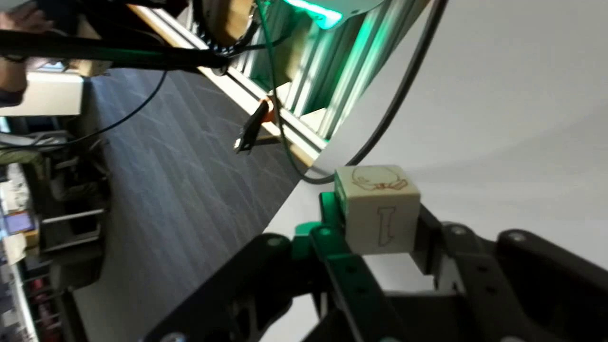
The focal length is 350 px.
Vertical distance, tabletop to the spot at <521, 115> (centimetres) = 0
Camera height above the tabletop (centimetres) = 26
